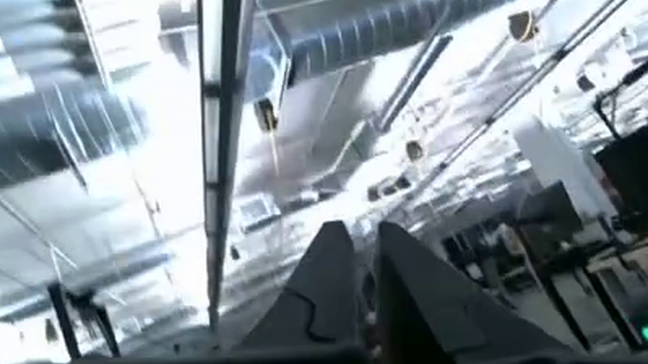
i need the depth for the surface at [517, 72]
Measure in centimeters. Roughly 346.6 centimeters.
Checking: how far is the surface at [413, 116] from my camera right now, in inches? Roughly 136.6 inches.
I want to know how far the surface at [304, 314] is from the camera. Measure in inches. Roughly 2.8 inches.
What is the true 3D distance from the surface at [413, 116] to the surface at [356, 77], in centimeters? Roughly 78.4 centimeters.
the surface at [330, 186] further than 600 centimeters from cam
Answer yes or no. No.
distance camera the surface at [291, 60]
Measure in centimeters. Roughly 229.1 centimeters.
